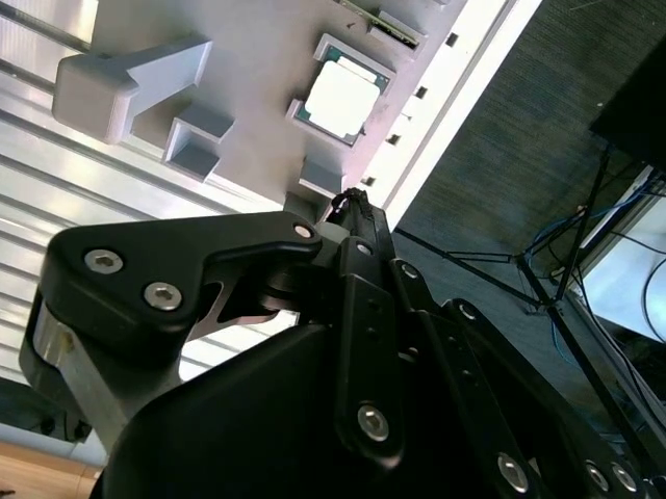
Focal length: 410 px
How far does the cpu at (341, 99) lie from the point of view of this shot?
286 millimeters or so.
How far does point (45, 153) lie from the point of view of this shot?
338 millimeters or so.
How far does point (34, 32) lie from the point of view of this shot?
290 millimeters or so.
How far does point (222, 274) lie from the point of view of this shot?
96 millimeters or so.
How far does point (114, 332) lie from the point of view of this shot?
71 millimeters or so.
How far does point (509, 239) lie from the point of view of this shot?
1338 millimeters or so.
